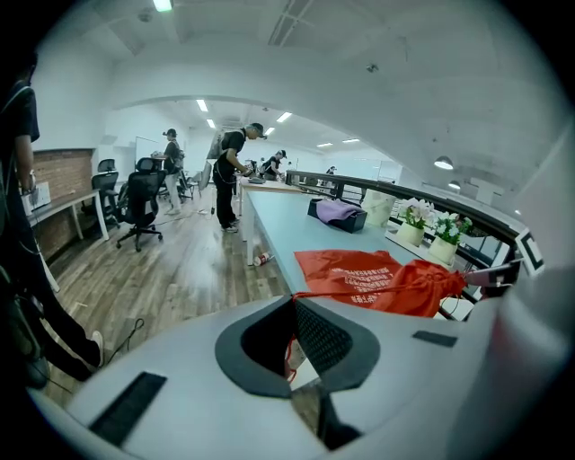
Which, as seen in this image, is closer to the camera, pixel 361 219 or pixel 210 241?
pixel 361 219

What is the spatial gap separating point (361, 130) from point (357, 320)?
3632 millimetres

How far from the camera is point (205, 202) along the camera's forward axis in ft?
10.43

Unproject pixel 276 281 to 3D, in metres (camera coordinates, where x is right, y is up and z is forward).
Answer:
(-0.117, -0.492, 1.199)

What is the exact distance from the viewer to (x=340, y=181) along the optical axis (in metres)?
1.27

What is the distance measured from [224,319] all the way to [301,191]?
1811 millimetres

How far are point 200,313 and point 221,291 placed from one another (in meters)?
0.24

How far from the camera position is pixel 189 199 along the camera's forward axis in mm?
3250

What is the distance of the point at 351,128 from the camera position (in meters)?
2.40

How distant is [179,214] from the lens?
2290 millimetres

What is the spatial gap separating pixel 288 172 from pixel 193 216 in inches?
79.37

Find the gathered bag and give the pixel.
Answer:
[382,280]

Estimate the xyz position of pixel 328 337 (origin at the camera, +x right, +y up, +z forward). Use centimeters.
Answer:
(2.3, -6.4, 6.5)

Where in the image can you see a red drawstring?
[310, 293]

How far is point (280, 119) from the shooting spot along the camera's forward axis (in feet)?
12.16

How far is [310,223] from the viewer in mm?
556

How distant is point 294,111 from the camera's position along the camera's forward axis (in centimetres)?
202.8

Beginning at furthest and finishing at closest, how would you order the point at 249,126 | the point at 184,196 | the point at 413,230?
1. the point at 184,196
2. the point at 249,126
3. the point at 413,230

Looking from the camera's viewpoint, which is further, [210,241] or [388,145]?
[388,145]
